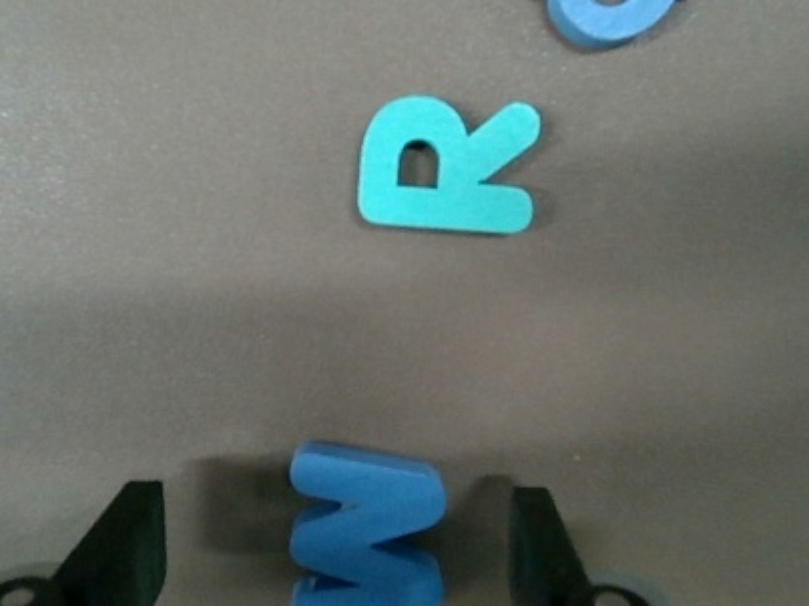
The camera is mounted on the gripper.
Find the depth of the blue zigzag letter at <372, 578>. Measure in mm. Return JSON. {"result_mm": 153}
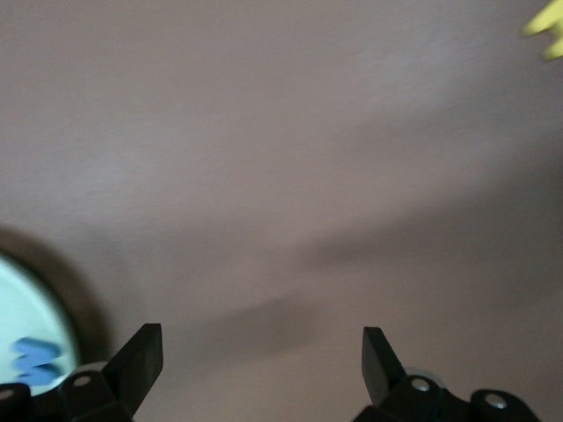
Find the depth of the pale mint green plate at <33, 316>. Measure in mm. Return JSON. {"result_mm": 258}
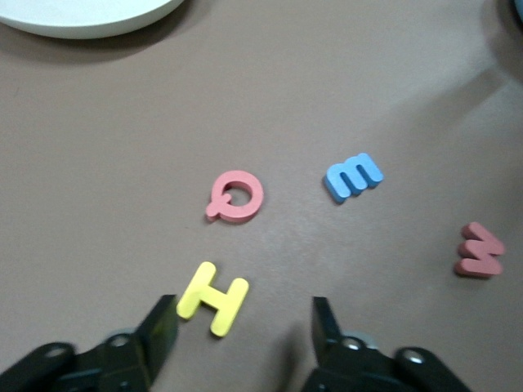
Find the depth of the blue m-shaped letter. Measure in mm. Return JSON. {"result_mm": 210}
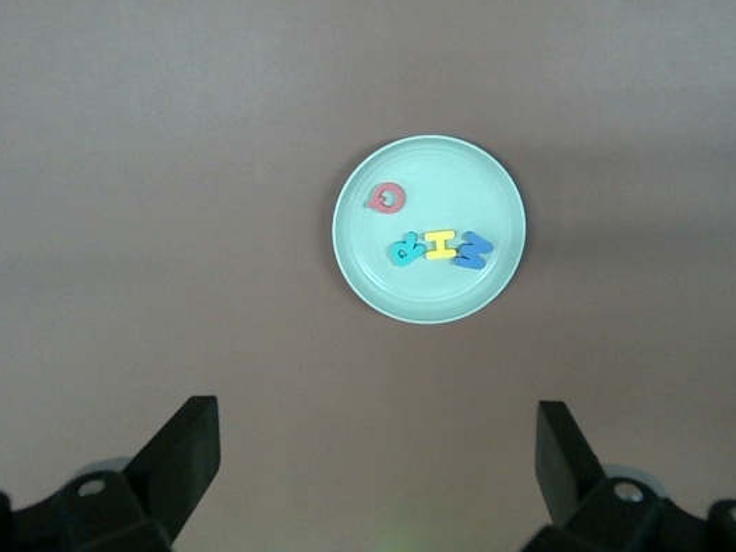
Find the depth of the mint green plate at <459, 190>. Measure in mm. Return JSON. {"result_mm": 571}
